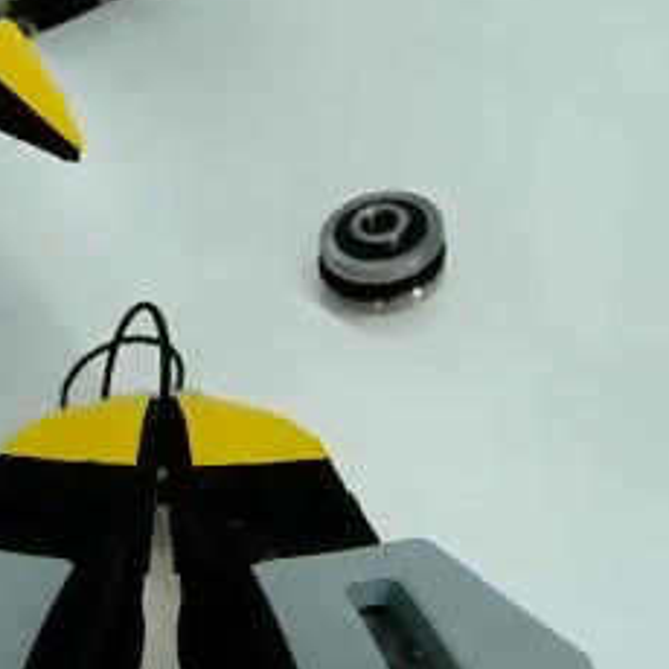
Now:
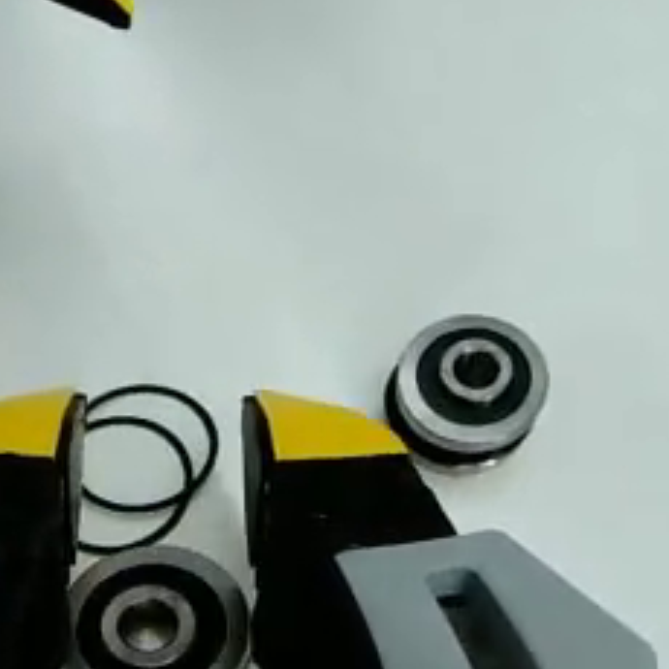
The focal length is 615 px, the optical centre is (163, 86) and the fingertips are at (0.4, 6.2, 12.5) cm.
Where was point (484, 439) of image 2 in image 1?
[396, 268]
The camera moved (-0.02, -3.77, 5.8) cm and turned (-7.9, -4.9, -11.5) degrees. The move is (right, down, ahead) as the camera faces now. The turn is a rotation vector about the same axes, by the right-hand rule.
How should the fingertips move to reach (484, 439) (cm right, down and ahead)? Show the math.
Match in image 1: (396, 268)
Lens distortion: too large to triangulate
Depth ≈ 11.3 cm
Right of the camera ≈ 7.6 cm
Down from the camera ≈ 8.3 cm
Offset = (right, down, depth) - fingertips = (7.6, 8.3, 11.3) - (0.4, 6.2, 12.5) = (7.2, 2.1, -1.2) cm
Between the fingers? no
